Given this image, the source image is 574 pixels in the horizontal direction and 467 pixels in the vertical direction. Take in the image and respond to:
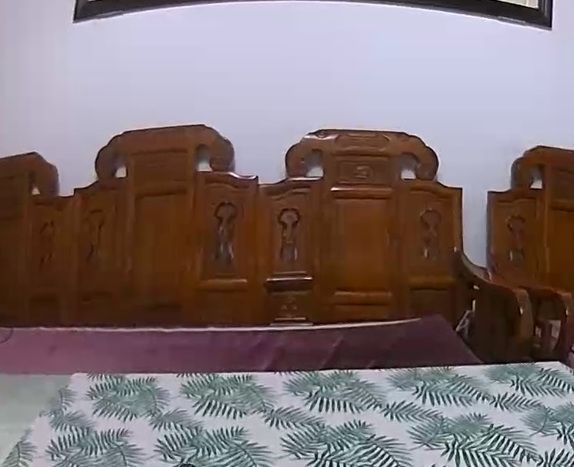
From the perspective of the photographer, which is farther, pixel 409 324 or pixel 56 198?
pixel 56 198

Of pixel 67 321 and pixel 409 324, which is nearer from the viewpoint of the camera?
pixel 409 324

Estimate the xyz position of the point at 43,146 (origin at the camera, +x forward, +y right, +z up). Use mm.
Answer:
(1734, -976, 376)

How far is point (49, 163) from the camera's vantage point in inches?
67.88

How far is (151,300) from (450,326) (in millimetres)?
1023

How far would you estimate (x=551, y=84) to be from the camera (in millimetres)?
1590

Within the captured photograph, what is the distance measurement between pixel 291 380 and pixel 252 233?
0.781m

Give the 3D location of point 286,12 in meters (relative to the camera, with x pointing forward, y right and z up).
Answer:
(1.630, -0.042, 0.796)

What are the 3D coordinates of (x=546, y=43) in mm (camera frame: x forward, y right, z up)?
(1574, 929, 781)

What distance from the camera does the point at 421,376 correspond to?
93.5 cm

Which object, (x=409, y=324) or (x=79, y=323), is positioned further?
(x=79, y=323)

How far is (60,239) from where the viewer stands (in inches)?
66.55

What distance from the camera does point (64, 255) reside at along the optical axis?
168.2 cm

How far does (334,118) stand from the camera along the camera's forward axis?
166.6cm

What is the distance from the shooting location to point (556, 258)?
1.579 meters

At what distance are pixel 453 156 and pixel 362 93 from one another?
0.394 metres

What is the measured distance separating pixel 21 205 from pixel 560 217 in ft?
6.746

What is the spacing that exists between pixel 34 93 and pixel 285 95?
102.4 centimetres

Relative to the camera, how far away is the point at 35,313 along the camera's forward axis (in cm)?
166.3

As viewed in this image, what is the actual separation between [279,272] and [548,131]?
1.124m

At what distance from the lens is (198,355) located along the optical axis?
4.462ft
